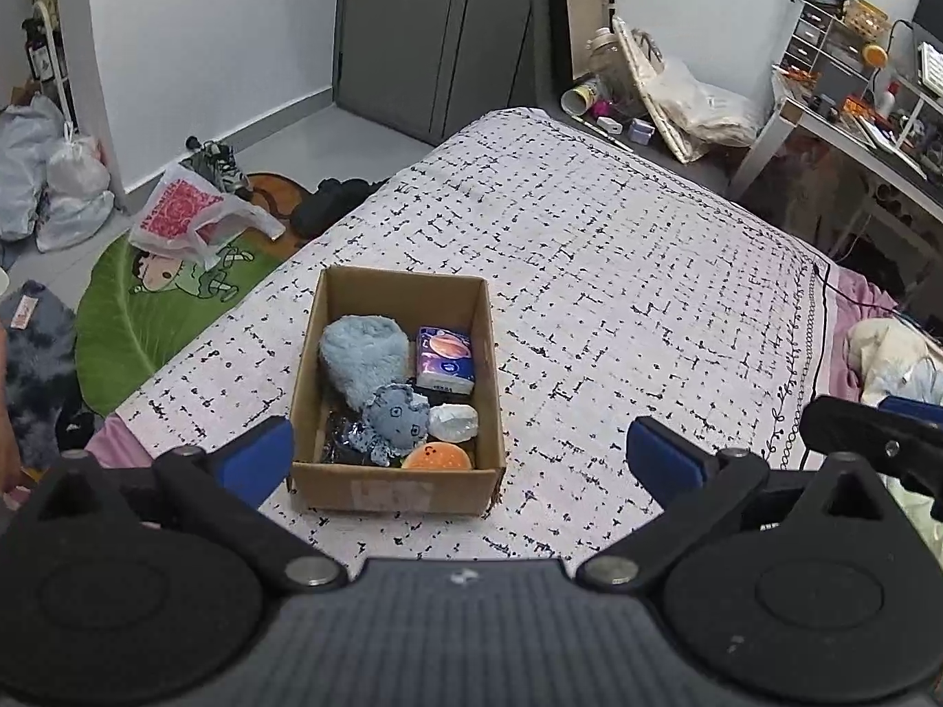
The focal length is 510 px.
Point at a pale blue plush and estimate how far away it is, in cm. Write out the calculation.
Pixel: (362, 350)
Edges: (329, 378), (401, 329)
Span in pixels = √((401 − 329)² + (378 − 329)²) = 87 px
Real span ≈ 7.6 cm
Depth = focal length × real span ÷ span in pixels = 510 × 7.6 ÷ 87 = 44.6 cm
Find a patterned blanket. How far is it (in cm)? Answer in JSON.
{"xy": [640, 295], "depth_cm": 62.1}
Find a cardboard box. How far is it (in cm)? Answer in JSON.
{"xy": [442, 301], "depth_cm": 49.1}
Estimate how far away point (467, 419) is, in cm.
42.5
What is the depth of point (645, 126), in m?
0.992
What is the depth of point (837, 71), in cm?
66.0
